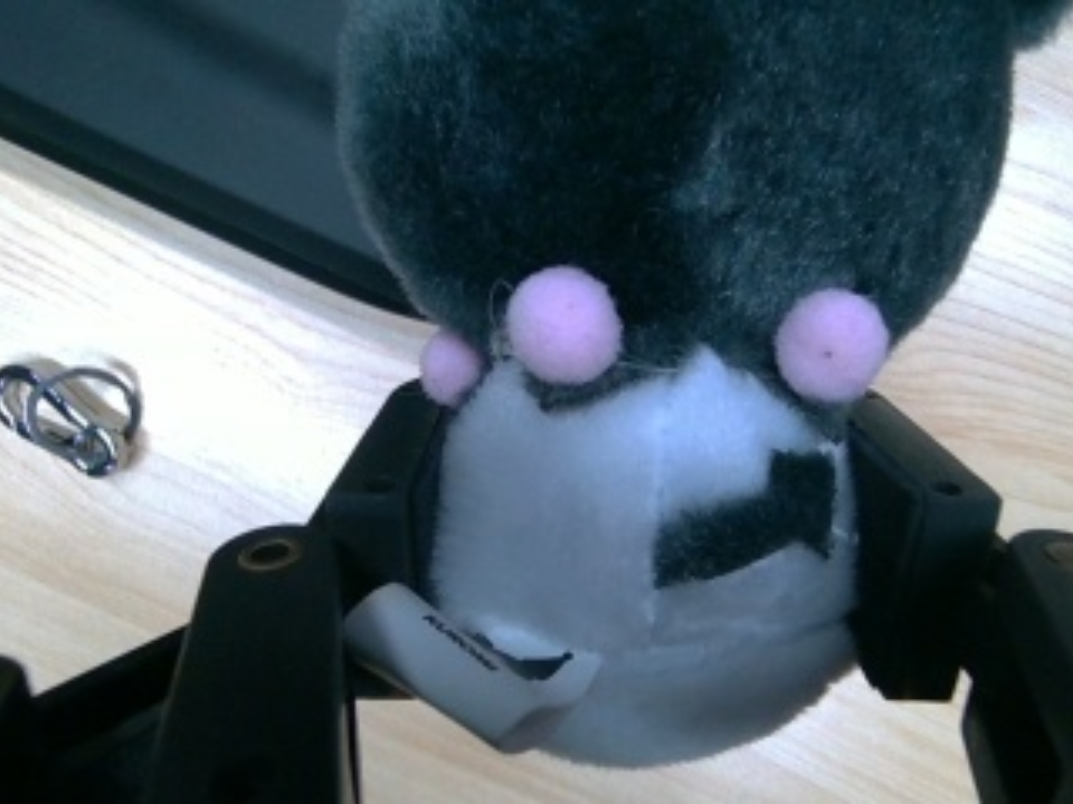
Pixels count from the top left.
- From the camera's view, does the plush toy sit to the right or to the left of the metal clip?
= right
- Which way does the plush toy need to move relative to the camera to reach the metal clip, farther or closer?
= farther
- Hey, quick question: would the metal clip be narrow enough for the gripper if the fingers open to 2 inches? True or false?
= True.
